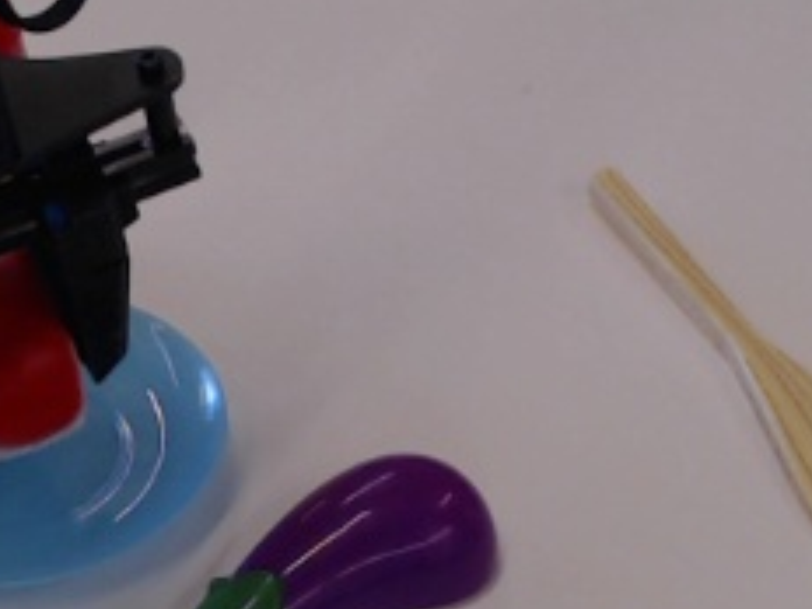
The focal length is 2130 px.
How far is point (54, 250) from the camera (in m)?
0.459
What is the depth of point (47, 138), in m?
0.422
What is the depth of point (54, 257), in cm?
46.4
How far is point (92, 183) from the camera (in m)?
0.433
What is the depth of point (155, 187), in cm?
44.6
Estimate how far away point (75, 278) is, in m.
0.444
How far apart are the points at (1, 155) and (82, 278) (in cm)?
3.7
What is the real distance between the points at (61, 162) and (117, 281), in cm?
2.9
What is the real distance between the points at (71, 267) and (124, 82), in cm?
4.0
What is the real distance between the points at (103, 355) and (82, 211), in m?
0.043
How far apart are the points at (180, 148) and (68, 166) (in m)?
0.025
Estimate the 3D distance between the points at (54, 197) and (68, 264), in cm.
1.5
